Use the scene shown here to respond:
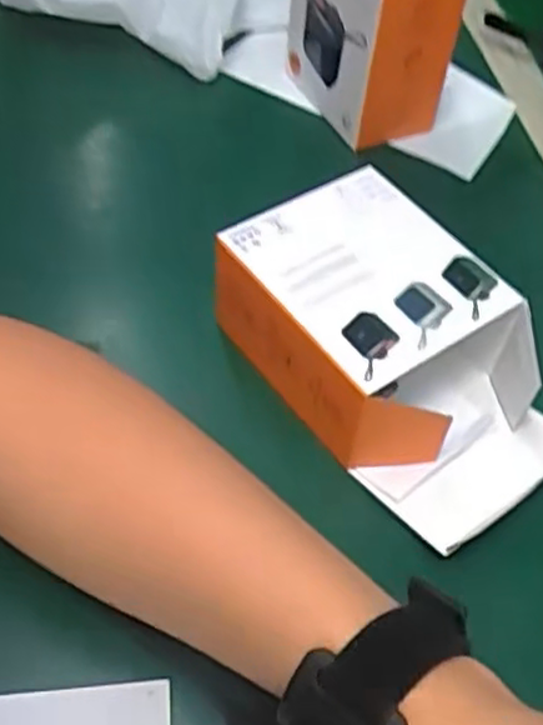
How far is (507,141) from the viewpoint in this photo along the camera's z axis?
54.7cm

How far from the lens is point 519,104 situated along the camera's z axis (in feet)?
1.85

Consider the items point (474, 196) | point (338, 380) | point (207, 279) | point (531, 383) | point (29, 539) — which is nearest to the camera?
point (29, 539)

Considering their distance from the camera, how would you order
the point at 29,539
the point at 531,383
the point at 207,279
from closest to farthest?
the point at 29,539 → the point at 531,383 → the point at 207,279

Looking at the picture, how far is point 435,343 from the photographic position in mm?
352

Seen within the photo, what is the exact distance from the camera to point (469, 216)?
19.71 inches

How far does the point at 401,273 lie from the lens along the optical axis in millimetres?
372

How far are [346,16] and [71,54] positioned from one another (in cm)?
22.5

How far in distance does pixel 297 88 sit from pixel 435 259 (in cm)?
24.0

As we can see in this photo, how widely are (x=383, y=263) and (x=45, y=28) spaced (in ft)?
1.21

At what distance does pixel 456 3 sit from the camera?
47.3cm

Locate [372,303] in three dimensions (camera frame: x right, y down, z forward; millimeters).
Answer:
(46, -27, 360)

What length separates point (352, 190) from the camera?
1.340 ft

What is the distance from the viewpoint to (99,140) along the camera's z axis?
0.63m

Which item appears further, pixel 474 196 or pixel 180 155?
pixel 180 155

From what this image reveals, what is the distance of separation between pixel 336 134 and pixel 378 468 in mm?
256

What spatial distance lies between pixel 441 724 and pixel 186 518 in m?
0.10

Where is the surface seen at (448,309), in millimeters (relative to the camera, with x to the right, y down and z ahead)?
(80, -24, 363)

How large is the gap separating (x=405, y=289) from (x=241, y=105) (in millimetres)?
267

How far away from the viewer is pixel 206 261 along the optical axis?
0.66 metres

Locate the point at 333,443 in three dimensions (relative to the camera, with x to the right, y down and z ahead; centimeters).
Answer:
(2.9, 3.7, 37.6)

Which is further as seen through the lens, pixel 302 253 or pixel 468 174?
pixel 468 174

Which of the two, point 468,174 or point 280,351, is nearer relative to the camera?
point 280,351
